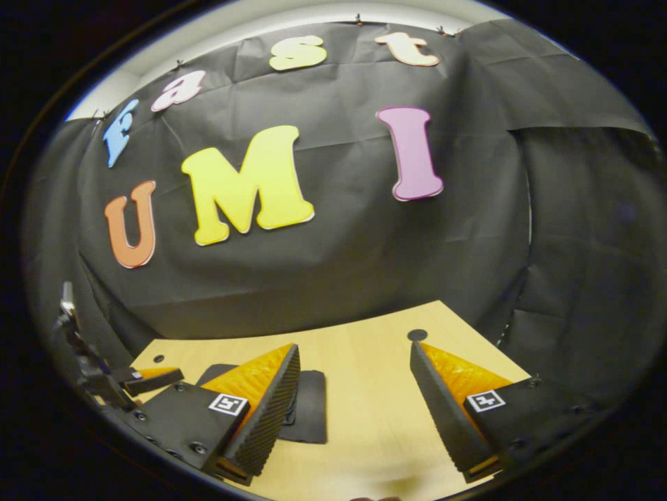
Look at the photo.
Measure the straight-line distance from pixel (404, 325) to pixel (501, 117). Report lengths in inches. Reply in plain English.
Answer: That's roughly 35.3 inches.
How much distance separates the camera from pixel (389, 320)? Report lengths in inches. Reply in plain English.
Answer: It's 26.6 inches away.
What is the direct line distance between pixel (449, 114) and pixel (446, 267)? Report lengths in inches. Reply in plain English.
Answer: That's roughly 23.0 inches.
